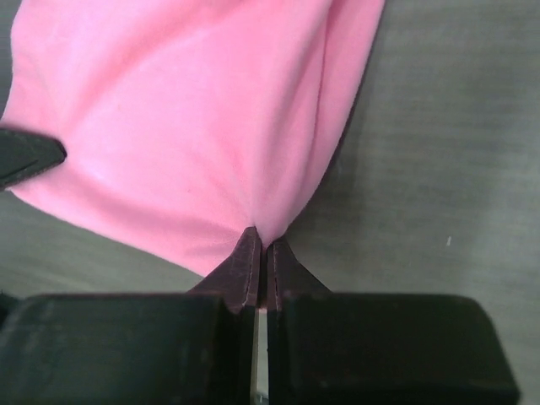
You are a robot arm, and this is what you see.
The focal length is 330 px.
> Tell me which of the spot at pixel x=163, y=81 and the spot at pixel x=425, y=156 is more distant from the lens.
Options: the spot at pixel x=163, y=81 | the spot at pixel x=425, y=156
the spot at pixel x=163, y=81
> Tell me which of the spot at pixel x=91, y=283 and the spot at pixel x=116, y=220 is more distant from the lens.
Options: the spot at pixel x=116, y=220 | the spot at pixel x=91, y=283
the spot at pixel x=91, y=283
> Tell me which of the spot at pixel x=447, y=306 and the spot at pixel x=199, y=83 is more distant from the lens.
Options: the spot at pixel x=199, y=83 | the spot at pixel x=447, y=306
the spot at pixel x=199, y=83
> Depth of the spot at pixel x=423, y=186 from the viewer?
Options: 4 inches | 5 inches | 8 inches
5 inches
